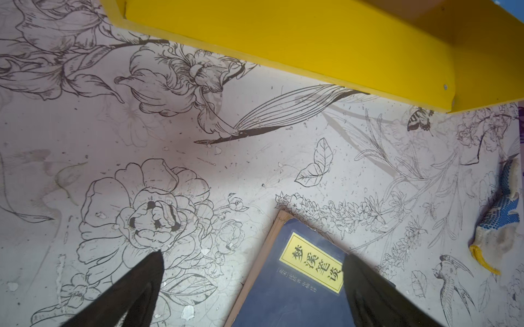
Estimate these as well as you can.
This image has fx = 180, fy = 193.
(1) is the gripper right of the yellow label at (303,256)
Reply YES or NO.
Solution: NO
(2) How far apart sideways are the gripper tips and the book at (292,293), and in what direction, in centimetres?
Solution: Right: 4.4 cm
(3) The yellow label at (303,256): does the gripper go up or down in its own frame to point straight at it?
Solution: Down
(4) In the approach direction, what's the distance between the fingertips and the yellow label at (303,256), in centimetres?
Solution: 6.9 cm
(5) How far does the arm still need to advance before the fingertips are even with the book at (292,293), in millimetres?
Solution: 50 mm
